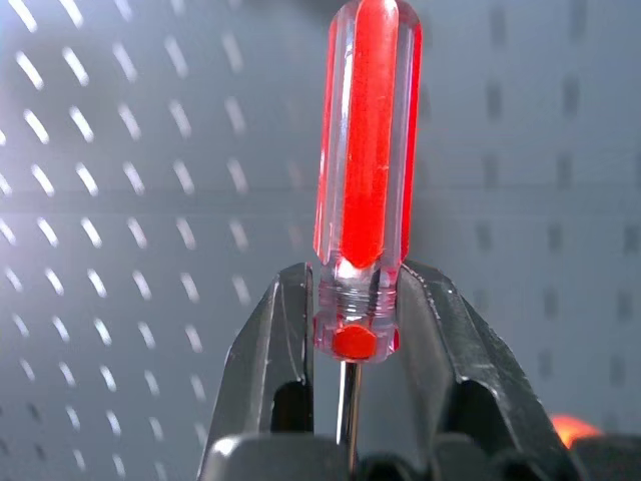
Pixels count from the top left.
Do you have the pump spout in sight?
no

